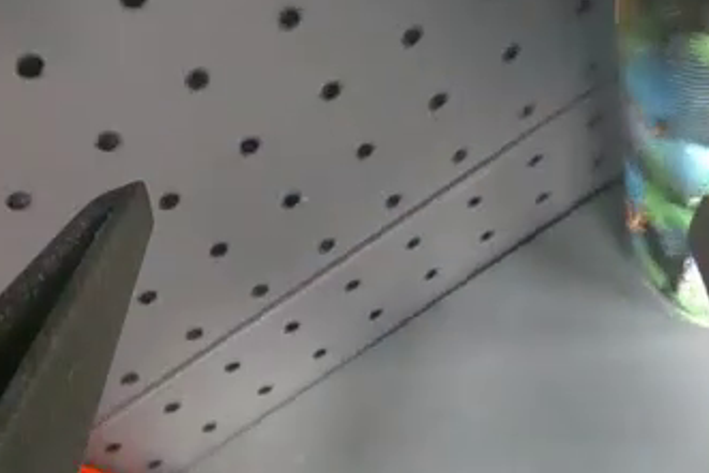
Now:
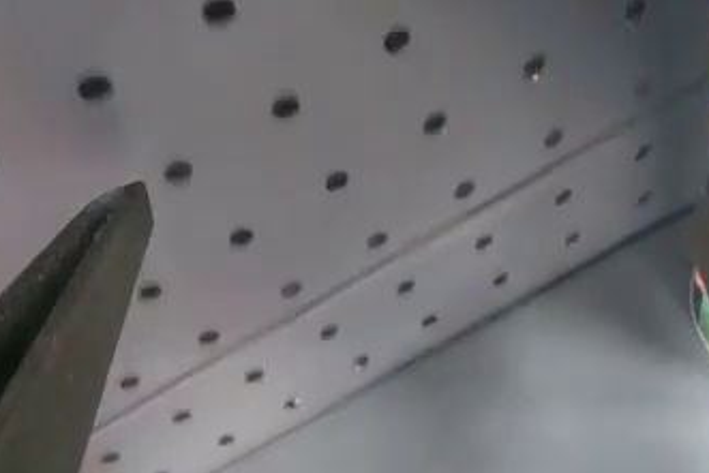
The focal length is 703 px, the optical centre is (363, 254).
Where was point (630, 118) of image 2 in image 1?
[584, 92]
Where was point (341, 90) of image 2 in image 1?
[365, 77]
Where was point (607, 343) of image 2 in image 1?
[577, 283]
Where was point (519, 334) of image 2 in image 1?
[504, 283]
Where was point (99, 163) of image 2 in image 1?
[185, 142]
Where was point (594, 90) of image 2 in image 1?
[553, 70]
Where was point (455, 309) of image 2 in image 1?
[451, 263]
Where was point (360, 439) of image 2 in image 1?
[378, 382]
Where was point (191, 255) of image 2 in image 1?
[247, 218]
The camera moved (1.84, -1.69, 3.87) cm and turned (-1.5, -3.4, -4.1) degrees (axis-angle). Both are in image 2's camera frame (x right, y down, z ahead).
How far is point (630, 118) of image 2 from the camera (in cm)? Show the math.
Match in image 1: (584, 92)
Lens distortion: small
With the camera's turn undone = (584, 92) rotated by (1.5, 3.4, 4.1) degrees = (644, 87)
Shift in y = 87 − 118 = -31 px
Pixels from centre = 87 − 254 = -167 px
Depth = (focal length × move down − pixels from centre × move ahead) / shift = (703 × (-1.69) − (-167) × 3.87) / (-31) = (-1188.07 − (-646.29)) / (-31) = -541.78 / (-31) = 17.5 cm
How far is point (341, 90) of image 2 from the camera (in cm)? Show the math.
Match in image 1: (365, 77)
Lens distortion: small
With the camera's turn undone = (365, 77) rotated by (1.5, 3.4, 4.1) degrees = (420, 59)
Shift in x = 420 − 341 = 79 px
Pixels from centre = 420 − 363 = 57 px
Depth = (focal length × move right − pixels from centre × move ahead) / shift = (703 × 1.84 − 57 × 3.87) / 79 = (1293.52 − 220.59) / 79 = 1072.93 / 79 = 13.6 cm
